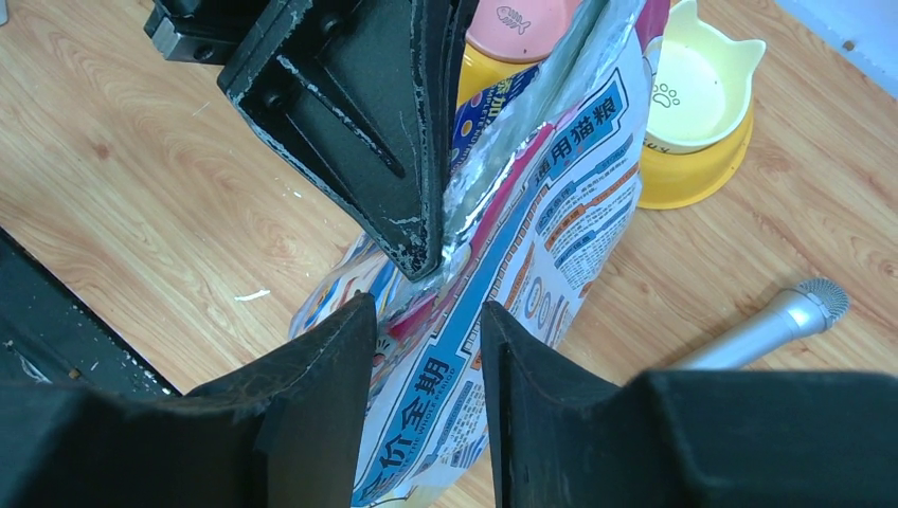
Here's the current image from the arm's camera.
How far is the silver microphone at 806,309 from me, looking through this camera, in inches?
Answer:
16.1 inches
